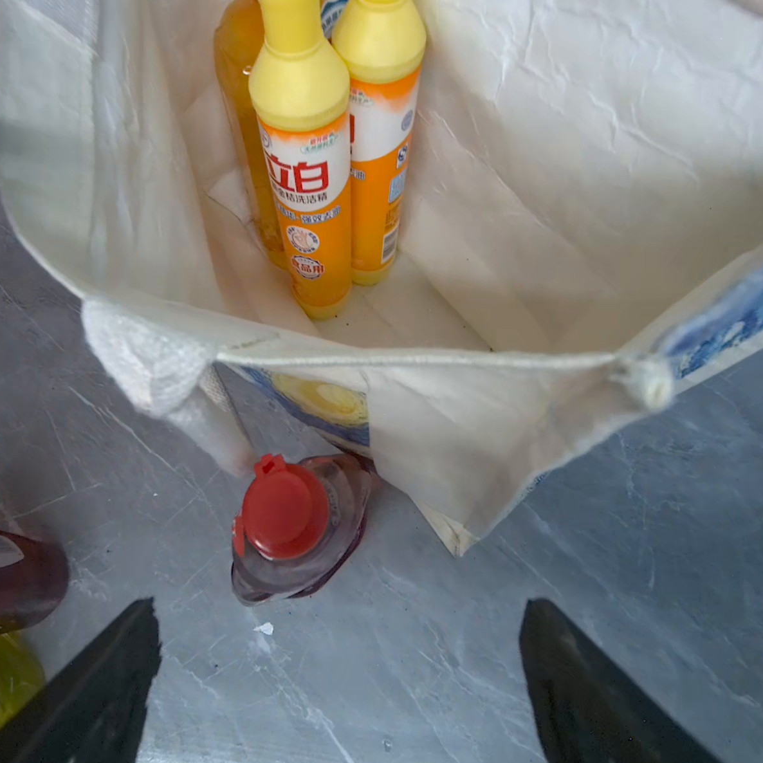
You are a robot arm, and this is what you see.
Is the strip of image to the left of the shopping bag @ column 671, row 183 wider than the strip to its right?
Yes.
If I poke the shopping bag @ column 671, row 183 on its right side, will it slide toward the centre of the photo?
Yes.
